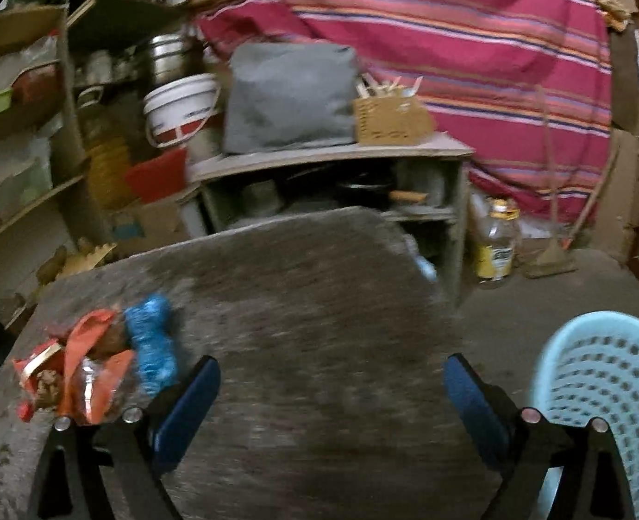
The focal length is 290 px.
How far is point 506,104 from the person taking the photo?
81.1 cm

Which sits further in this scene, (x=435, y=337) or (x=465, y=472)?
(x=435, y=337)

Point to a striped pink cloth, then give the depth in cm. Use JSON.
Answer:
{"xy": [445, 53], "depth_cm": 75.2}

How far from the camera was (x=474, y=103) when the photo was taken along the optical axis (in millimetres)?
836

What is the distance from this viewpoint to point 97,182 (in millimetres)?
686

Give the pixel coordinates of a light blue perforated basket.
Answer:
[626, 424]

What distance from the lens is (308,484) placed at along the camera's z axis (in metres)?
0.13

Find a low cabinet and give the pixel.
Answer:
[329, 187]

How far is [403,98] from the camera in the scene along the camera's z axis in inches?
23.93

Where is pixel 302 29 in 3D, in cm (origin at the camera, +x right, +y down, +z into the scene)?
(-7.3, -83.8, 78.7)

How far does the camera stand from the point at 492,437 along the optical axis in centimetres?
6.1

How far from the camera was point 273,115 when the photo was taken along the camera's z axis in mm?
737

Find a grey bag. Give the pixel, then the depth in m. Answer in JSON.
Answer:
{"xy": [292, 99], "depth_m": 0.689}

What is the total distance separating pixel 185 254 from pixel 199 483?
34.2cm

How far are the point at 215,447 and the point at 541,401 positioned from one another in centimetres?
22.6

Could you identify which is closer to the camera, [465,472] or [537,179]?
[465,472]

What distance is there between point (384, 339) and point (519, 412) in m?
0.16

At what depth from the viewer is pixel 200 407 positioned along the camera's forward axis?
0.277 feet

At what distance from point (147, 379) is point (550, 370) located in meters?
0.31

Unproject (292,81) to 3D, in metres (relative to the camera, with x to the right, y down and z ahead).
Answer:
(-0.077, -0.483, 0.664)

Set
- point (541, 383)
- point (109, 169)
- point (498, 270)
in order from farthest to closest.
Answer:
1. point (498, 270)
2. point (109, 169)
3. point (541, 383)

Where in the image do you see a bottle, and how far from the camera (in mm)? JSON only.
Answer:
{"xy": [498, 243], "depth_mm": 876}
